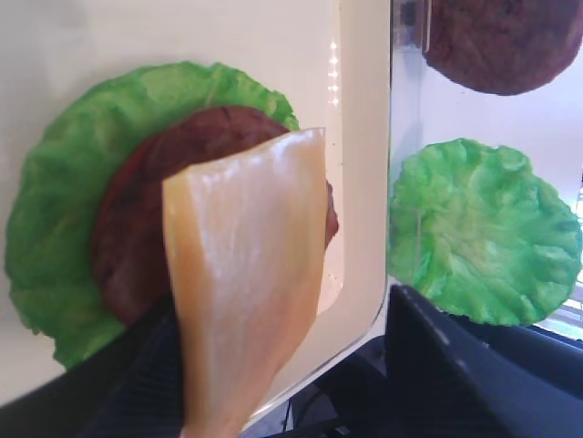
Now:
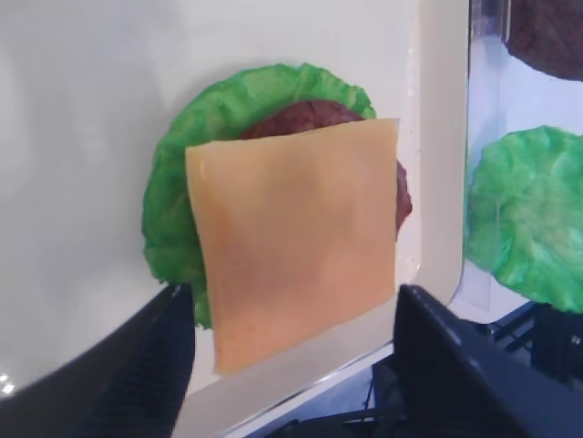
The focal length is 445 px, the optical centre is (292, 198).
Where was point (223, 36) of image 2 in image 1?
[117, 25]
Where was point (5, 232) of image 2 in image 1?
out of view
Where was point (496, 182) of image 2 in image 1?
[416, 195]
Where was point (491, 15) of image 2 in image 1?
[409, 24]
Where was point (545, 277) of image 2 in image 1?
[462, 289]
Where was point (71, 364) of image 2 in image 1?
on the gripper
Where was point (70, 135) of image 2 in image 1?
out of view
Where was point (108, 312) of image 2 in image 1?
out of view
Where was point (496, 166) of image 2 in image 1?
[415, 179]
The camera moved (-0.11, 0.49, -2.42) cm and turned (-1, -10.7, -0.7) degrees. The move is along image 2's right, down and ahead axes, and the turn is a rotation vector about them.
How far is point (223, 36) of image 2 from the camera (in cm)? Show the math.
Match in image 1: (117, 25)
Lens distortion: small
Without the rotation = (117, 25) rotated by (1, 10.7, 0.7) degrees = (209, 24)
Parallax in x = 209 - 223 = -14 px
Pixels from centre = 209 - 292 = -83 px
Depth = (focal length * move right - pixels from centre * move ahead) / parallax = (445 * (-0.11) - (-83) * (-2.42)) / (-14) = (-48.95 - 200.86) / (-14) = -249.81 / (-14) = 17.8 cm
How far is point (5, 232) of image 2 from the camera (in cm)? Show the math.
Match in image 1: out of view, so can't triangulate
Estimated depth ~ 16.0 cm
